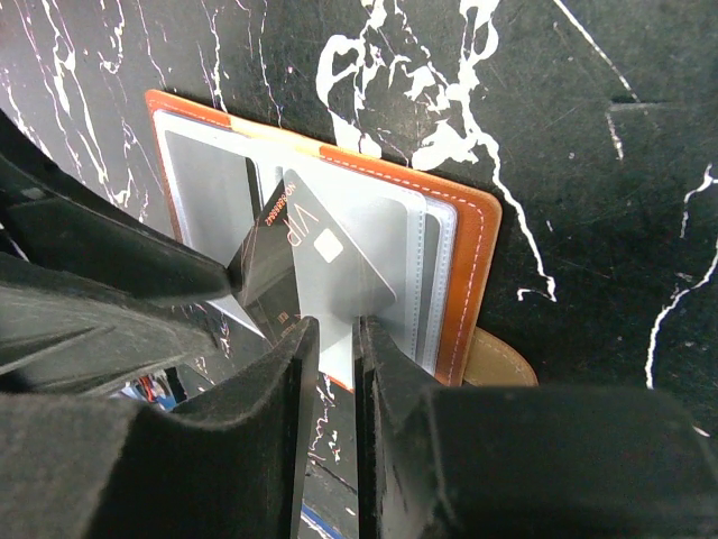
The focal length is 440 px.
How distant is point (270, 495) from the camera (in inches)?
2.71

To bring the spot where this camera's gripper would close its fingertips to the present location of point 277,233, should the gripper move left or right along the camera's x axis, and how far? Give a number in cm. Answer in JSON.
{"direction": "left", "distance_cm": 2.2}

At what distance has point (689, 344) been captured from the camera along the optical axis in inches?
3.73

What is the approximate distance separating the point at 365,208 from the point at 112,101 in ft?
0.538

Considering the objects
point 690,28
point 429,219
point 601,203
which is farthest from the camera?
point 429,219

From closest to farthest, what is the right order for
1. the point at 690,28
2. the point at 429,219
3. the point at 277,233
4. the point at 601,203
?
the point at 690,28 < the point at 601,203 < the point at 429,219 < the point at 277,233

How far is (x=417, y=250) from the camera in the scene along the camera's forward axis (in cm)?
12.7

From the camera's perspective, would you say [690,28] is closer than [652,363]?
Yes

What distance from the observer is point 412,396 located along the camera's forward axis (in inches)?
3.09

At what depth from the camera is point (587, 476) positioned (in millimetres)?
30

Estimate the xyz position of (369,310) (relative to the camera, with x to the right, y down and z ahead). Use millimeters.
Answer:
(3, 12, 151)

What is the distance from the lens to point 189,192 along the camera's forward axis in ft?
0.606

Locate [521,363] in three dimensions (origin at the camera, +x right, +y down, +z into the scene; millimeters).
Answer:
(45, 25, 123)

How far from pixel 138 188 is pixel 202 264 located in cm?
9.1

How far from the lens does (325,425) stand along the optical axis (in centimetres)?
22.4

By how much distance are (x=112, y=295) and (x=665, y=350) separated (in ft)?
0.524

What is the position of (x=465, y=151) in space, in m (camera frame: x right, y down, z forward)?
(0.026, -0.030, 0.108)

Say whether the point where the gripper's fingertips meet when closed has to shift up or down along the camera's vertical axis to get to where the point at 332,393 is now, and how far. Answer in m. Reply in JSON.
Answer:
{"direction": "down", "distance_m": 0.039}

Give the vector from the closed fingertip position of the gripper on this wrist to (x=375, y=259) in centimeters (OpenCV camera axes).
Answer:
(1.3, -2.1, -1.1)

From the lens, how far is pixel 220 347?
0.877ft

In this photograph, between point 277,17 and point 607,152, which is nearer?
point 607,152

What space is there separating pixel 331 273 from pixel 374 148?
46 millimetres

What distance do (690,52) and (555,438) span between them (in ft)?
0.253

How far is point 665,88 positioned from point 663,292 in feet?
0.136

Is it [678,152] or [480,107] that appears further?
[480,107]

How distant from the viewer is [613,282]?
0.326 feet

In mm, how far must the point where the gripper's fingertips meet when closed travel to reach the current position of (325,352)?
32
